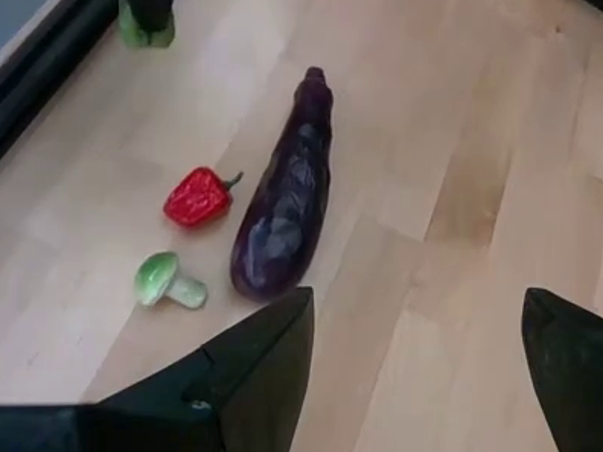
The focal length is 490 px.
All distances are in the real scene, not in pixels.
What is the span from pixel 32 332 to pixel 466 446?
0.810 ft

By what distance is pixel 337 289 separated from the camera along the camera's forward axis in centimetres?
30.4

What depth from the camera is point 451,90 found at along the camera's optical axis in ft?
1.213

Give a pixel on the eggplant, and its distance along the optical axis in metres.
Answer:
(287, 190), 0.278 metres

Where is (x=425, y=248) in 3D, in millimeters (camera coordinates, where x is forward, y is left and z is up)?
(324, -84, -15)

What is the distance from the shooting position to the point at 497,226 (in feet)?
1.114

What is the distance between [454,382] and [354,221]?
0.120m

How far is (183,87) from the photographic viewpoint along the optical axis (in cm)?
32.7

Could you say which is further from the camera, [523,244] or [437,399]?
[523,244]

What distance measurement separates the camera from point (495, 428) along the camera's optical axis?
11.57 inches

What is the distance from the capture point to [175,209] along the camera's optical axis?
11.18 inches

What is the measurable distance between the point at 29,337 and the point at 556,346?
259 millimetres

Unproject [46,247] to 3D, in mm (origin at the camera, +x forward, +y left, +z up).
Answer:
(282, 133, -11)

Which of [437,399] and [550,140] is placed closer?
[437,399]

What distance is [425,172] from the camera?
0.342 metres

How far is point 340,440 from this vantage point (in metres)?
0.277

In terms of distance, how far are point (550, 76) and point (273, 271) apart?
0.996 feet

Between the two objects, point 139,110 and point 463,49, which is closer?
point 139,110
